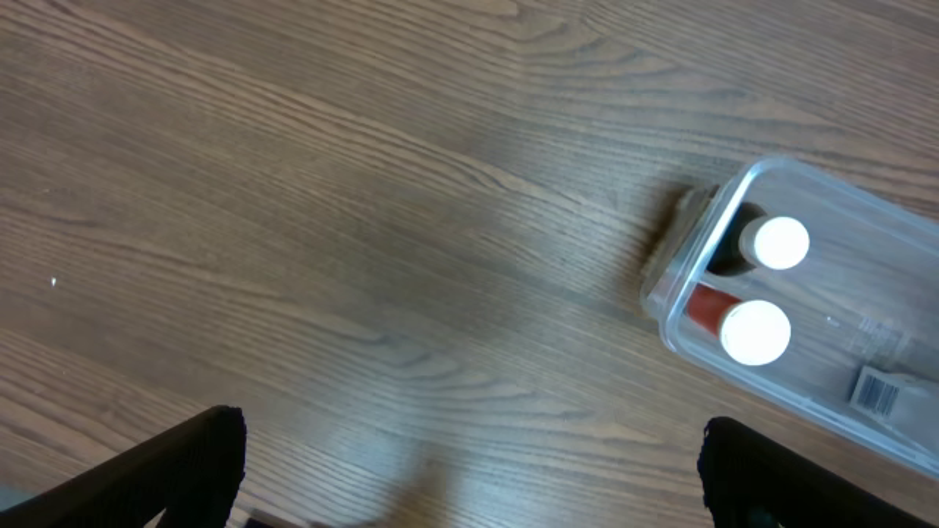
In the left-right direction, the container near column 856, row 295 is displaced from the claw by 30.7 cm to the right.
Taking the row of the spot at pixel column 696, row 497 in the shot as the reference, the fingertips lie above it.
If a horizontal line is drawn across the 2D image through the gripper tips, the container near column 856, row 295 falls above it.
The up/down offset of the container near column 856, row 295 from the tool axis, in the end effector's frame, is 11.5 cm down.
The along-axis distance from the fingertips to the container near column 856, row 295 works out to 25.7 cm.
